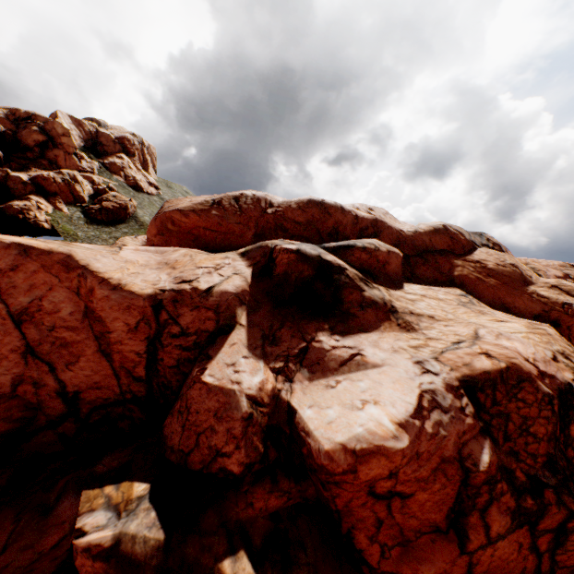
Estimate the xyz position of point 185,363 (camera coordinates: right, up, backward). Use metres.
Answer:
(-5.45, -4.05, -15.77)

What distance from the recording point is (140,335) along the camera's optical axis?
15.8 metres

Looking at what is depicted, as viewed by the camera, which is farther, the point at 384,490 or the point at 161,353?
the point at 161,353

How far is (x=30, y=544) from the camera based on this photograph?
10759 mm

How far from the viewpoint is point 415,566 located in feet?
35.1

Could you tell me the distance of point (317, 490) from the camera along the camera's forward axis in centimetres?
1146

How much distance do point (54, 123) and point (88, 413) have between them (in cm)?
6775

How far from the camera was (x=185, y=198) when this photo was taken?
2856cm

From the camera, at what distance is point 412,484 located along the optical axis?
422 inches

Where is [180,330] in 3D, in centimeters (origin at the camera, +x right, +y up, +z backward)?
(-582, -238, -1609)

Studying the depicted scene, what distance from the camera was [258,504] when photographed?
37.3 feet

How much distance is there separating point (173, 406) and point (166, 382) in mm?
1935

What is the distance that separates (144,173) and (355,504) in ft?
290

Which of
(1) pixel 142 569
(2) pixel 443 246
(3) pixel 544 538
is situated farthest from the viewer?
(2) pixel 443 246

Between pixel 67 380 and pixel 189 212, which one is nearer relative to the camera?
pixel 67 380

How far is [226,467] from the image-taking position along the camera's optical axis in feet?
38.4

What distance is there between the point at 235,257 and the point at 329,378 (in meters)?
11.3

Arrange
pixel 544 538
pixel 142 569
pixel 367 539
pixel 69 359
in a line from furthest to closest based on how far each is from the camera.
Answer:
pixel 69 359 > pixel 544 538 > pixel 367 539 > pixel 142 569

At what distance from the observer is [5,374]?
1506cm

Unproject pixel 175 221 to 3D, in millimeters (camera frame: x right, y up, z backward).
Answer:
(-9401, 5508, -24776)

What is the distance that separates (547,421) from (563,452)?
1.65 m

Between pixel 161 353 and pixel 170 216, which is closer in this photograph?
pixel 161 353

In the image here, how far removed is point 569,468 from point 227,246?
24.3 metres
